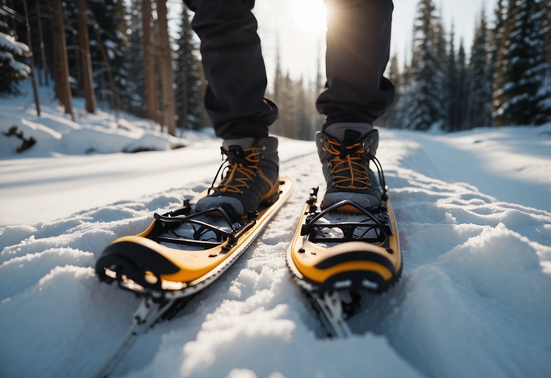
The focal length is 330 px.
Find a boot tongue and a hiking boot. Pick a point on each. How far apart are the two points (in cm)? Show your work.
Boot tongue: at (348, 131), depth ≈ 61.9 cm
Hiking boot: at (349, 165), depth ≈ 59.3 cm
Gap in the image plane ≈ 6.5 cm
Depth gap = 61.9 − 59.3 = 2.6 cm
Total distance = √(gap in the image plane² + depth gap²) = √(6.5² + 2.6²) = 7.0 cm
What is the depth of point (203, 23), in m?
0.607
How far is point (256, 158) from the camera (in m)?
0.644
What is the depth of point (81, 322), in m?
0.335
